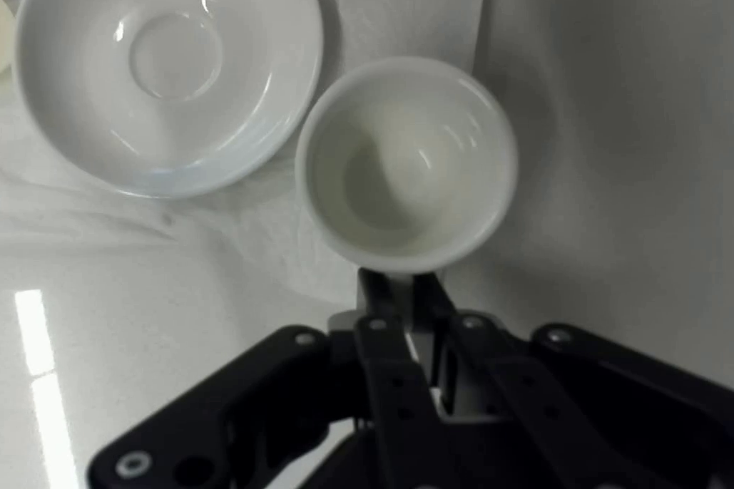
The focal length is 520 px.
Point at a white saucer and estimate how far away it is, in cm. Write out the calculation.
Position in the image: (169, 60)
Opposite edges: (18, 86), (314, 86)
Span in the image = 314 - 18 = 296 px
Actual span: about 11.2 cm
Distance from the camera = focal length * actual span / span in the image = 520 * 11.2 / 296 = 19.7 cm
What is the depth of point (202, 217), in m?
0.21
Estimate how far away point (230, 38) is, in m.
0.21
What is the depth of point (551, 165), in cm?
20.3
